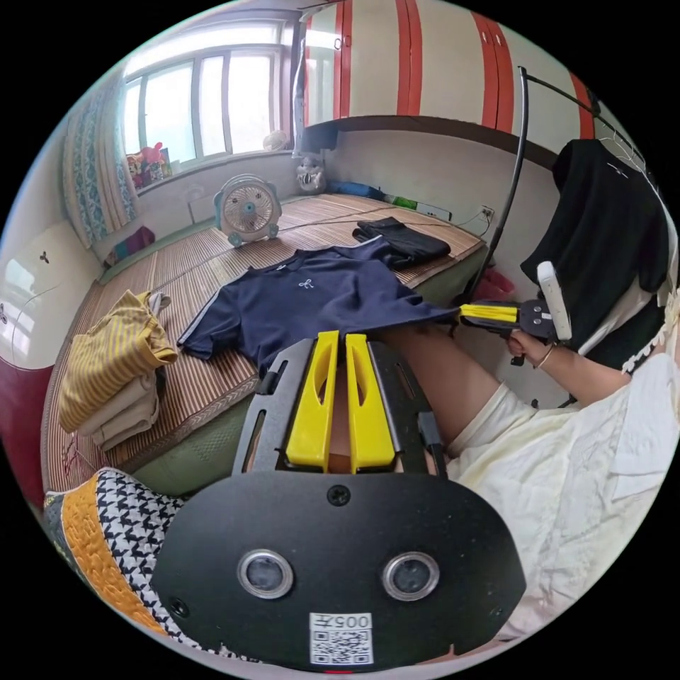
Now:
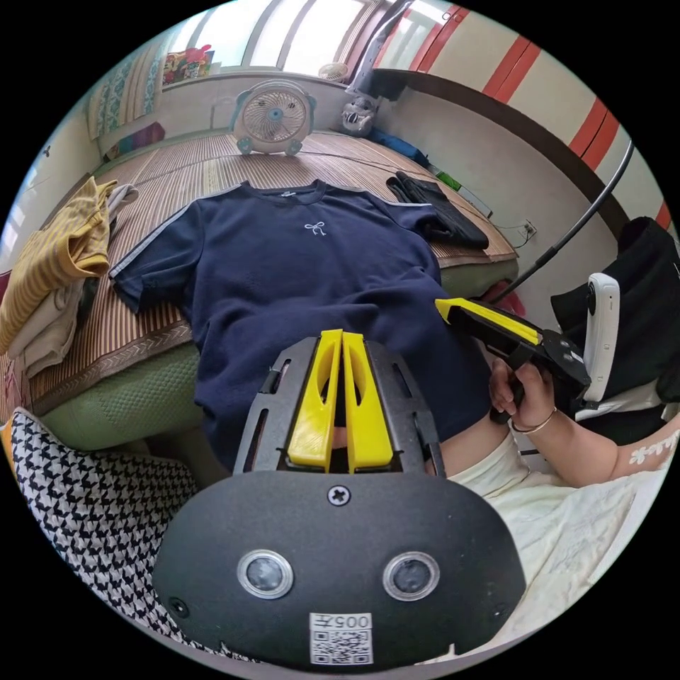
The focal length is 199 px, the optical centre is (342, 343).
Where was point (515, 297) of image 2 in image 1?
[498, 275]
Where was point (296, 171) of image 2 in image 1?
[280, 248]
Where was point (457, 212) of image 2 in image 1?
[415, 234]
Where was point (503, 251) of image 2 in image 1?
[469, 245]
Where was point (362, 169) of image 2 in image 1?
[330, 229]
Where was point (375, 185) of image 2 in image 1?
[343, 239]
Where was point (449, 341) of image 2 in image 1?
[422, 339]
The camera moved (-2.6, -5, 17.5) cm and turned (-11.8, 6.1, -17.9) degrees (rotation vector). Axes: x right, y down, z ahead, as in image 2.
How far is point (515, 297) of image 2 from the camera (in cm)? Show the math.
Match in image 1: (498, 275)
Lens distortion: too large to triangulate
Depth: about 127.2 cm
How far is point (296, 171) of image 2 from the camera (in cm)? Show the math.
Match in image 1: (280, 248)
Lens distortion: too large to triangulate
Depth: about 58.2 cm
